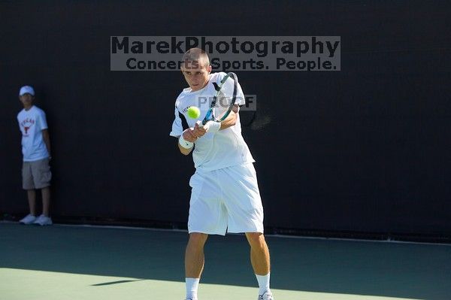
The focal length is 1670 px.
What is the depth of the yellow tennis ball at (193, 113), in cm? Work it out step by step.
Edges: (186, 112), (200, 112)
Physical size ≈ 8.2 cm
Size in the image = 200 - 186 = 14 px
Depth = focal length × physical size / size in the image = 1670 × 8.2 / 14 = 978.1 cm
